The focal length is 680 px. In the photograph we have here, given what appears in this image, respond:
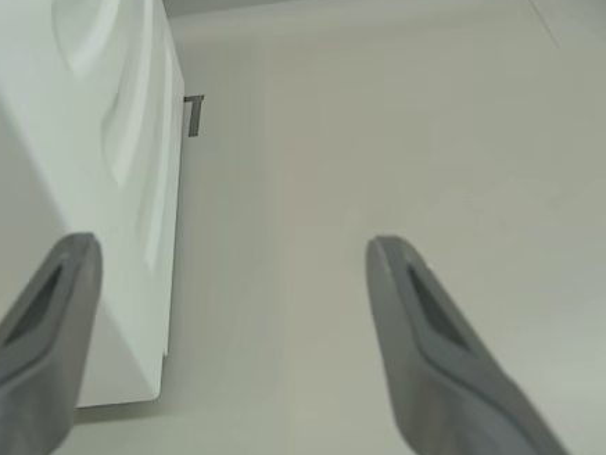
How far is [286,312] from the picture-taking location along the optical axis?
0.56 m

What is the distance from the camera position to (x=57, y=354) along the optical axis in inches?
3.06

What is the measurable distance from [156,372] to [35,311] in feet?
1.39

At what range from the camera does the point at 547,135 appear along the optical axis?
27.10 inches

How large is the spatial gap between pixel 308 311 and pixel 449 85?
1.086 feet

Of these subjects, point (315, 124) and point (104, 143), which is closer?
point (104, 143)

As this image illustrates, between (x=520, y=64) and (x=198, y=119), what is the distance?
14.00 inches

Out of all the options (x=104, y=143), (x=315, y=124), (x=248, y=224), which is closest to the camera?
(x=104, y=143)

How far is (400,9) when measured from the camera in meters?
0.87

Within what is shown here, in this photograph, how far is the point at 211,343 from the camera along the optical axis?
549mm

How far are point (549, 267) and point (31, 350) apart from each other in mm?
556

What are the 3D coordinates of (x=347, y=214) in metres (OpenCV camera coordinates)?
(0.039, -0.012, 0.637)

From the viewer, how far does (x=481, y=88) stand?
0.75m

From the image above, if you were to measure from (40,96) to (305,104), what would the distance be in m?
0.46

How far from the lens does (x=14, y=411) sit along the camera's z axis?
0.07m

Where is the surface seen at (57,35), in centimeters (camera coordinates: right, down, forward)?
(-13.5, -10.6, 35.7)

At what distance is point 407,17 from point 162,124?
0.38 metres

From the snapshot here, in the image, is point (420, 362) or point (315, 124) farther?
point (315, 124)

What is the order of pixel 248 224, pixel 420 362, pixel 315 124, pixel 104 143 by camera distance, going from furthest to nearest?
1. pixel 315 124
2. pixel 248 224
3. pixel 104 143
4. pixel 420 362

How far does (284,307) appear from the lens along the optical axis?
568mm

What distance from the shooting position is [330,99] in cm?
75.8

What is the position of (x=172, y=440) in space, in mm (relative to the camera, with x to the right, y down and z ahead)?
(-95, 154, 492)
